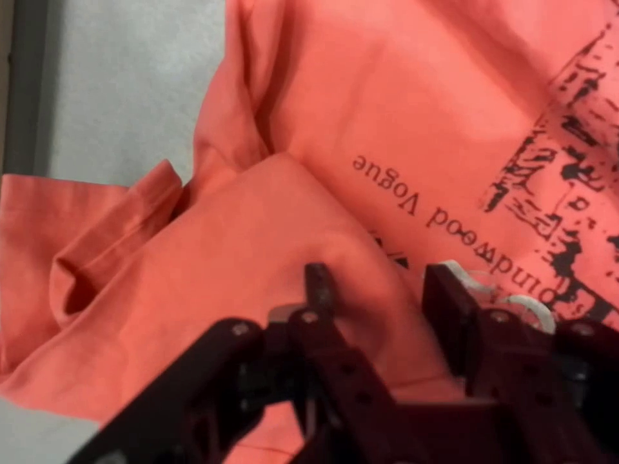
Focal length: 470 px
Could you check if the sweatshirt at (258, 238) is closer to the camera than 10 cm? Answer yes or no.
no
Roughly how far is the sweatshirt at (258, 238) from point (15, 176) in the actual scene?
My estimate is 121 mm.
